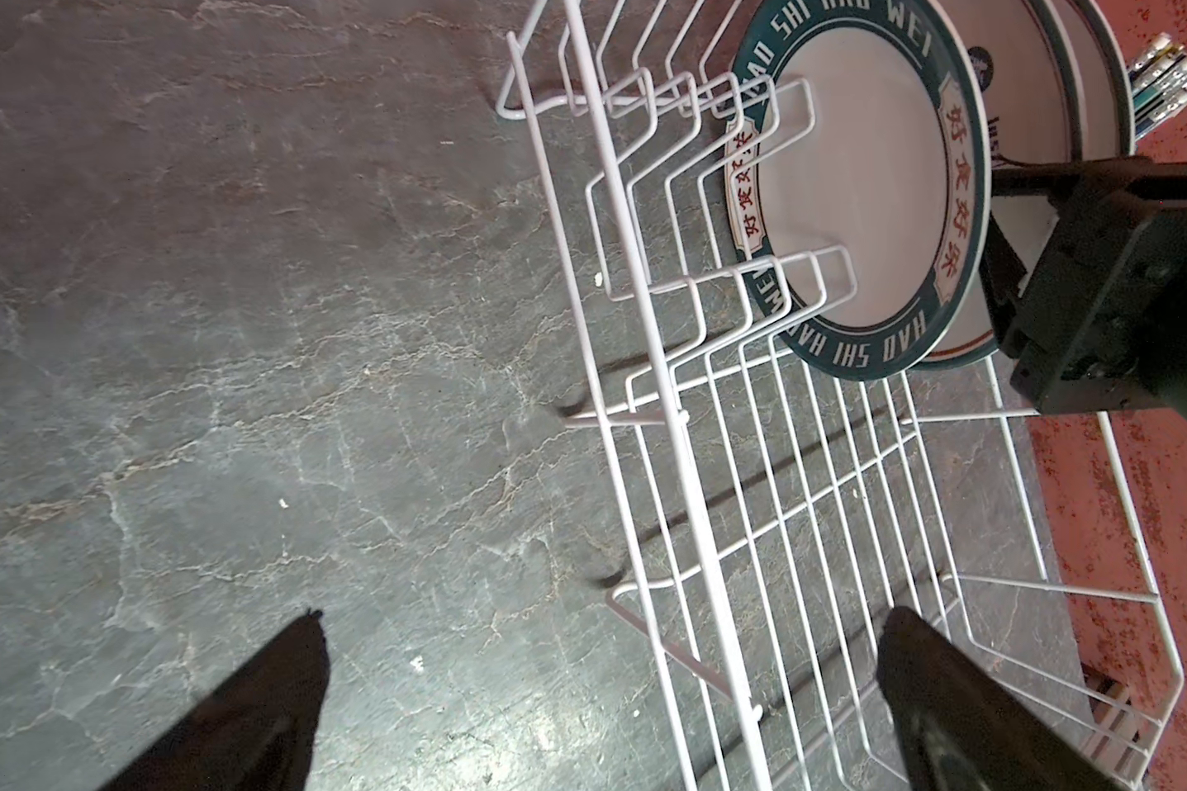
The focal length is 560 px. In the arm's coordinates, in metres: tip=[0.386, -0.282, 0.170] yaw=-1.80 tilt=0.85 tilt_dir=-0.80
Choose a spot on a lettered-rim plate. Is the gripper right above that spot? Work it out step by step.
Lettered-rim plate: pixel (860, 174)
Going straight down, the gripper lands at: (392, 540)
Gap right in the picture ≈ 0.172 m
Gap up in the picture ≈ 0.147 m
Picture right, in the arm's axes = (cos(yaw), sin(yaw)) = (cos(-1.80), sin(-1.80)) = (-0.227, -0.974)
Picture up, in the arm's axes = (-sin(yaw), cos(yaw)) = (0.974, -0.227)
Move = gap right · picture right + gap up · picture up = 0.172 · (-0.227, -0.974) + 0.147 · (0.974, -0.227) = (0.104, -0.201) m
New position = tip + move = (0.386, -0.282) + (0.104, -0.201) = (0.490, -0.483) m
Length of the move = √(0.104² + (-0.201)²) = 0.226 m
Lined up (within 0.02 m)? 0.226 ≥ 0.02, so no
